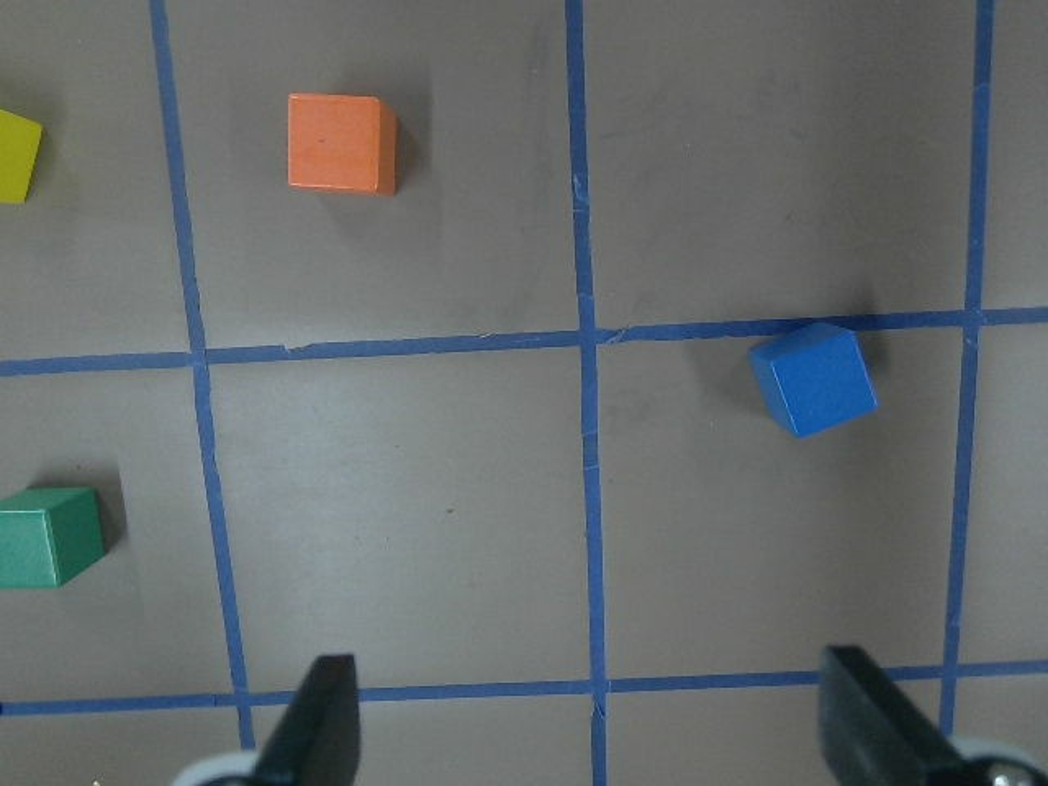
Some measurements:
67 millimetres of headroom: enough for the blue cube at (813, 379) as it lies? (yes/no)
yes
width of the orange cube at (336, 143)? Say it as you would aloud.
fifty-eight millimetres
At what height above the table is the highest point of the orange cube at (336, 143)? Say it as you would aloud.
forty-nine millimetres
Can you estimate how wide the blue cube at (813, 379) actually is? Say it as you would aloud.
fifty-eight millimetres
